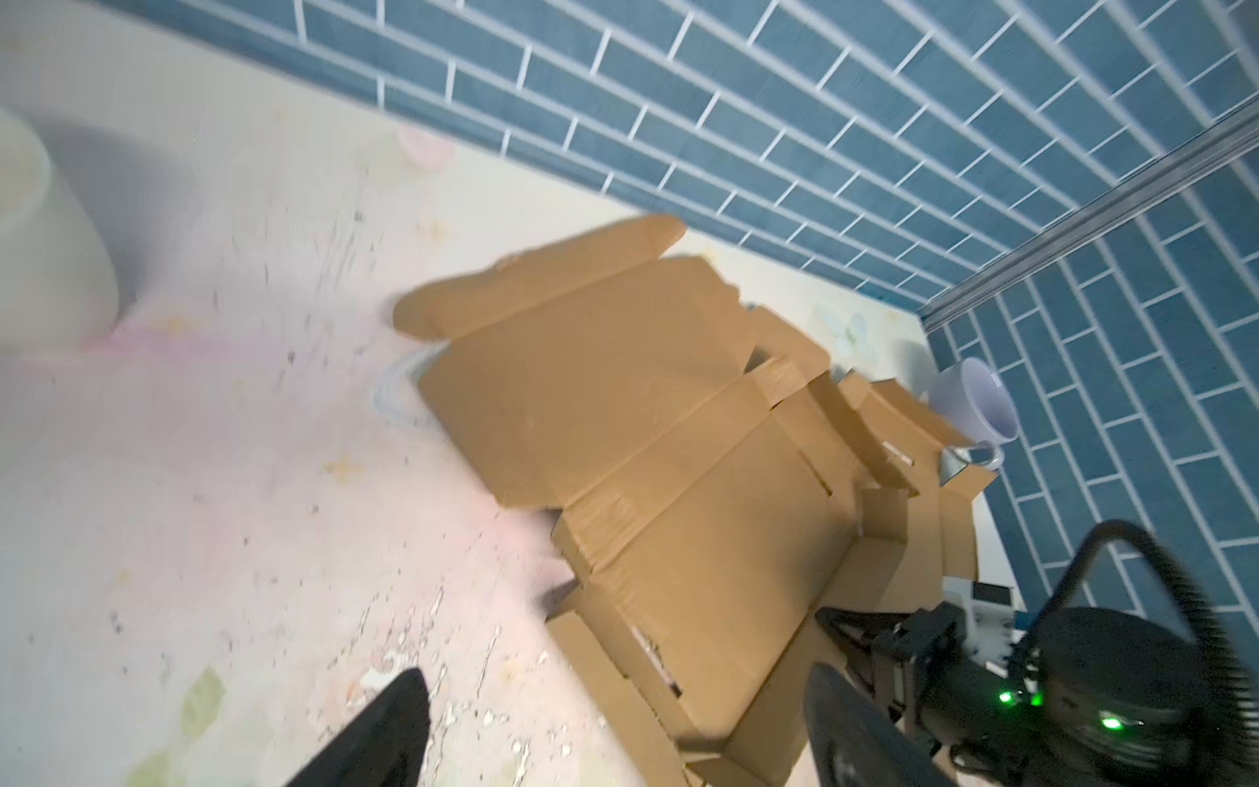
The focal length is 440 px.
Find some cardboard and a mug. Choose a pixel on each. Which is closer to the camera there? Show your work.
Cardboard: at (640, 405), depth: about 43.0 cm
Mug: at (968, 395), depth: about 57.4 cm
Compare the depths: 43.0 < 57.4
Closer: cardboard
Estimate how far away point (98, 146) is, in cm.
30.9
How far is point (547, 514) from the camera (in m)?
0.351
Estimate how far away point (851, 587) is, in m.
0.443
